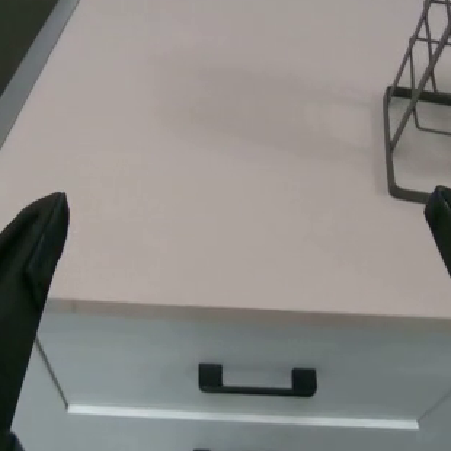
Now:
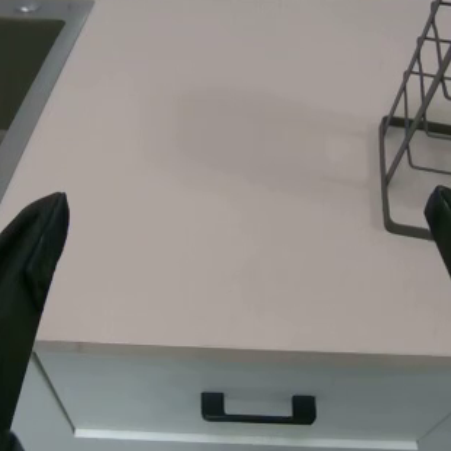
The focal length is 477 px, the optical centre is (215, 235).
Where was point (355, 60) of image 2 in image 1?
[358, 33]
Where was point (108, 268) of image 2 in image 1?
[103, 229]
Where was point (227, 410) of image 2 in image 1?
[225, 382]
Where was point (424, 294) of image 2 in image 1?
[429, 259]
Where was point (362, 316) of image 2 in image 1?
[366, 279]
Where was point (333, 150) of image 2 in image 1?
[336, 118]
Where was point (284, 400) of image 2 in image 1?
[283, 373]
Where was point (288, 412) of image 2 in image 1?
[288, 384]
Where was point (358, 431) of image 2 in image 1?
[358, 408]
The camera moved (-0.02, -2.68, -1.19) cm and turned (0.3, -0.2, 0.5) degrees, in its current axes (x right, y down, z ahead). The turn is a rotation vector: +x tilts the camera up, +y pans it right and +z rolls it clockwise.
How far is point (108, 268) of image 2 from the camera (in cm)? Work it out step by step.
Same point in image 1: (103, 229)
Lens distortion: small
With the camera's turn undone = (103, 229) rotated by (-0.3, 0.2, -0.5) degrees = (105, 232)
Disparity in y = 232 - 268 = -36 px
Pixels from centre = 232 - 235 = -3 px
Depth = (focal length × move down - pixels from centre × move ahead) / disparity = (477 × (-2.68) - (-3) × (-1.19)) / (-36) = (-1278.36 - 3.57) / (-36) = -1281.93 / (-36) = 35.6 cm
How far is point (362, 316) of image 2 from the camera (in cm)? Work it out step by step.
Same point in image 1: (366, 279)
Lens distortion: small
With the camera's turn undone = (366, 279) rotated by (-0.3, 0.2, -0.5) degrees = (368, 280)
Disparity in y = 280 - 316 = -36 px
Pixels from centre = 280 - 235 = 45 px
Depth = (focal length × move down - pixels from centre × move ahead) / disparity = (477 × (-2.68) - 45 × (-1.19)) / (-36) = (-1278.36 - (-53.55)) / (-36) = -1224.81 / (-36) = 34.0 cm
